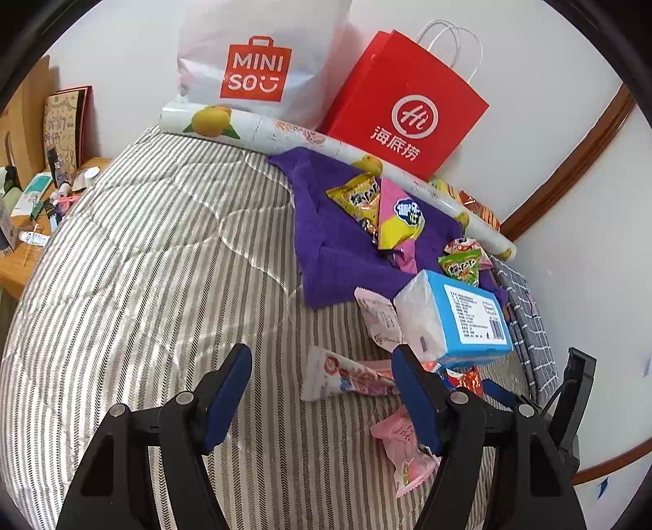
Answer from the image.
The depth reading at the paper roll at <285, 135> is 30.5 centimeters.
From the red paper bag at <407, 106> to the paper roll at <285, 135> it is 20.9 centimeters.
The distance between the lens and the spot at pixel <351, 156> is 34.5 centimeters.
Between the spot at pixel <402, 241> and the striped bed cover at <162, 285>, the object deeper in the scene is the spot at pixel <402, 241>.
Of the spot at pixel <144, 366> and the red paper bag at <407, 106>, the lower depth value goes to the spot at pixel <144, 366>.
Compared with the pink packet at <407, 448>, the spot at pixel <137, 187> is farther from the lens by 5.2 centimeters.
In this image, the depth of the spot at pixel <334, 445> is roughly 15.6 centimeters.
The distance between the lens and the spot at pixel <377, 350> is 22.6 centimeters.
